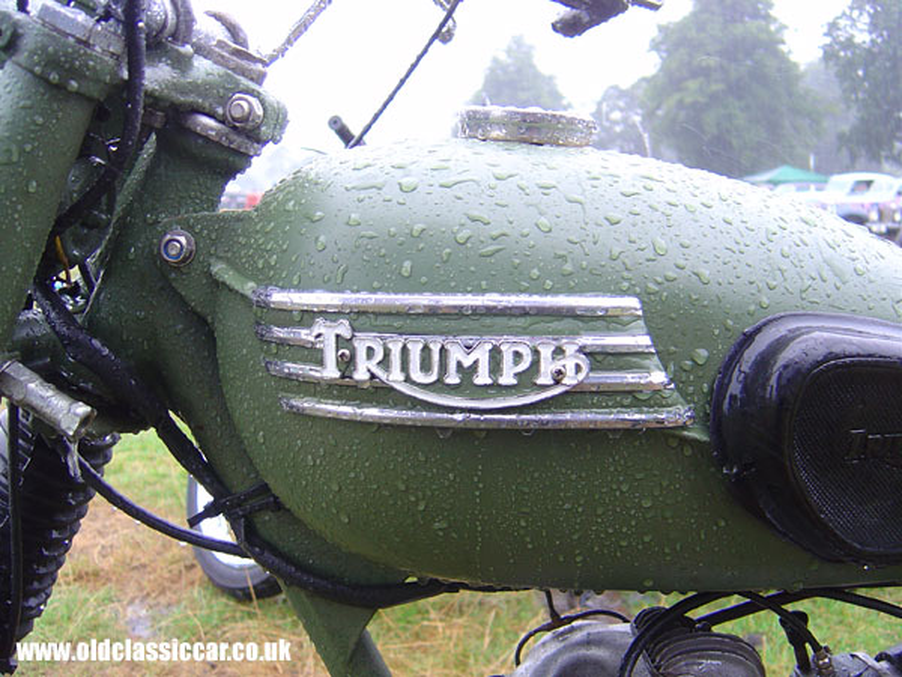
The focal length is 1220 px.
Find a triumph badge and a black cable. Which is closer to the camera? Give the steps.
Triumph badge: pixel (477, 360), depth ≈ 59.4 cm
Black cable: pixel (124, 385), depth ≈ 67.5 cm
Compare the depths: 59.4 < 67.5
Answer: triumph badge
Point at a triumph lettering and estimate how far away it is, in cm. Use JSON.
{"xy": [448, 358], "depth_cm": 59.6}
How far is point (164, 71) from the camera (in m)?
0.64
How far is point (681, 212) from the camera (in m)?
0.63
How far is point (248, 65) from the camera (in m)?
0.67
